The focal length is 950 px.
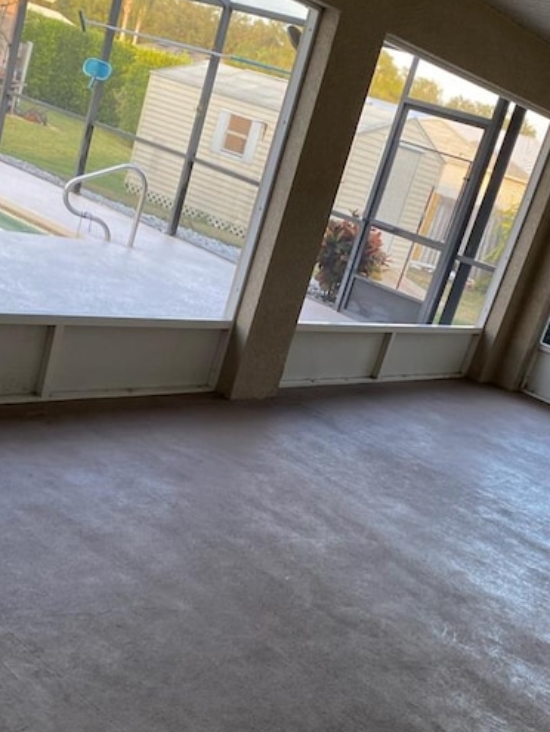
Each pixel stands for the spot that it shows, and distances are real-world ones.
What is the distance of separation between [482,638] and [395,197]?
472 centimetres

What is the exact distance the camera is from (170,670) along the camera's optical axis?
120 inches

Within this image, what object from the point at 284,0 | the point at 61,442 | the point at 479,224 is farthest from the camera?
the point at 479,224

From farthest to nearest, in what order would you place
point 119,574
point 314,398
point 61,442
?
point 314,398
point 61,442
point 119,574

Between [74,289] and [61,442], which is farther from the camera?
[74,289]

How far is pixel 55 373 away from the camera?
16.9 feet

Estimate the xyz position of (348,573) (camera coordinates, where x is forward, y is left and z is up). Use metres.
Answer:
(4.14, -0.32, -0.91)

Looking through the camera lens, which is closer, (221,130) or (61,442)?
(61,442)

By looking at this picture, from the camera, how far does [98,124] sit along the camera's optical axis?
19.0ft

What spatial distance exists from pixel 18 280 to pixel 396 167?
349 cm

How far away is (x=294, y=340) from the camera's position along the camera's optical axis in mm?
6744

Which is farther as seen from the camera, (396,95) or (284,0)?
(396,95)

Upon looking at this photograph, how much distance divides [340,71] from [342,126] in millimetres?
335

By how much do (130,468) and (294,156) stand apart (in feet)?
7.49

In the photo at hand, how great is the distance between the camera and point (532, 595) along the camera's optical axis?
4469mm

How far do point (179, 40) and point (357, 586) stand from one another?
3.53 m

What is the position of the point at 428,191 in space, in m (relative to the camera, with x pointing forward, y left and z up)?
(8.16, -1.30, 1.47)

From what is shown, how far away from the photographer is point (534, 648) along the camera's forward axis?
3924 mm

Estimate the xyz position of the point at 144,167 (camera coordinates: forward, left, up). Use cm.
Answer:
(640, 87, 131)

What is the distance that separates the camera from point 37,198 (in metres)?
6.46

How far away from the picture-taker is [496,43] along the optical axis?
6.95m

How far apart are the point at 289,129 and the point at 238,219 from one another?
73 centimetres

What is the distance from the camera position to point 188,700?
2910mm
